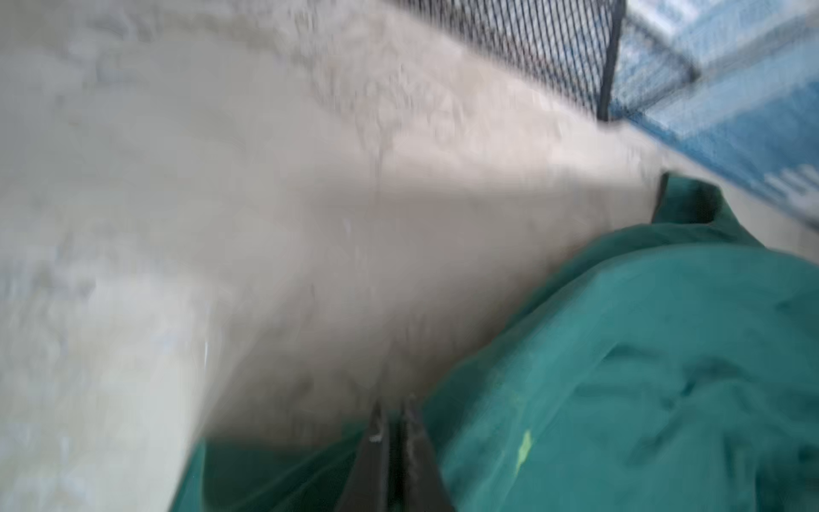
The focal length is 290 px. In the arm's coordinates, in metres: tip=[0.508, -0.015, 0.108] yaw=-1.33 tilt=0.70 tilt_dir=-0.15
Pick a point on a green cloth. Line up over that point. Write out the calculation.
Green cloth: at (638, 397)
Going straight down, the gripper lands at: (346, 361)
Offset right in the image ≈ 0.243 m
Offset up in the image ≈ -0.042 m
Image right, in the arm's axes = (cos(yaw), sin(yaw)) = (cos(-1.33), sin(-1.33)) = (0.238, -0.971)
Image up, in the arm's axes = (-sin(yaw), cos(yaw)) = (0.971, 0.238)
Move = offset right * image right + offset up * image up = 0.243 * (0.238, -0.971) + (-0.042) * (0.971, 0.238) = (0.017, -0.246) m
Target = tip + move = (0.508, -0.015) + (0.017, -0.246) = (0.525, -0.261) m
Length of the move = sqrt(0.017^2 + (-0.246)^2) = 0.247 m
Lined up before the move (within 0.02 m)? 0.247 >= 0.02, so no
